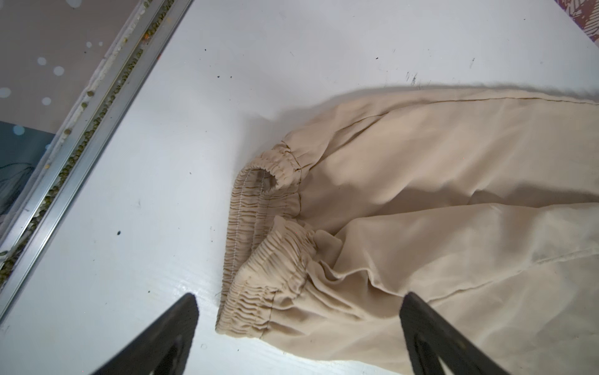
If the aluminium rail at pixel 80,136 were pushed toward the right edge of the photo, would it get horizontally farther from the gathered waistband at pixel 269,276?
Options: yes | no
no
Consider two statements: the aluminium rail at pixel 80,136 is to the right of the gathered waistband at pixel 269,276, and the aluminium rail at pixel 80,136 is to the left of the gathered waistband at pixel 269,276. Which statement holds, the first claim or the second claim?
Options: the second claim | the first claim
the second claim
